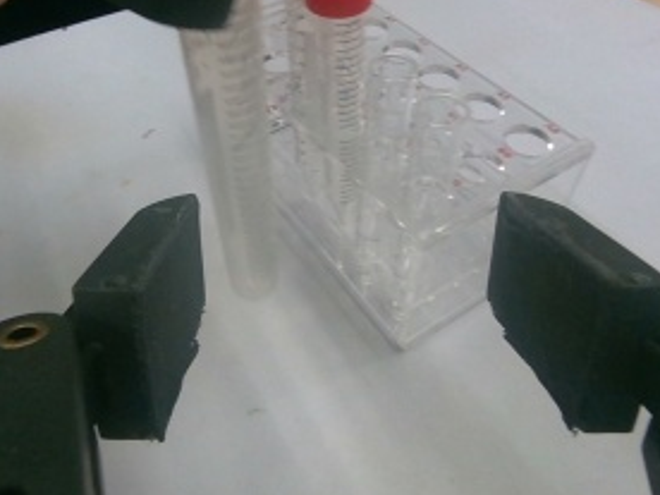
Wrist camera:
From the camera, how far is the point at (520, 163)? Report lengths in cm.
18.1 cm
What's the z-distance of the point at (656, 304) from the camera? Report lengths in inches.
2.9 in
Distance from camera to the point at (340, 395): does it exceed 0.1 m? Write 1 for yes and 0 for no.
1
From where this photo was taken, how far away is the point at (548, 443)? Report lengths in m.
0.192 m
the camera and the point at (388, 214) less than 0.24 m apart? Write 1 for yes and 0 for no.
1
